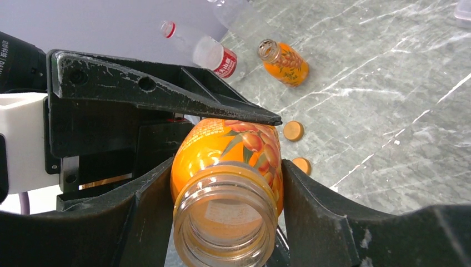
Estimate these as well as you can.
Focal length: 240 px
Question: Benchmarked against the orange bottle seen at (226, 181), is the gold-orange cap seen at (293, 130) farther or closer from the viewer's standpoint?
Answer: farther

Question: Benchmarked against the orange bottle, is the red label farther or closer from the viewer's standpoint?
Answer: farther

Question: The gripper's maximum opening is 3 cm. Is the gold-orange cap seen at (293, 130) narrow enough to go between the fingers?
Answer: no

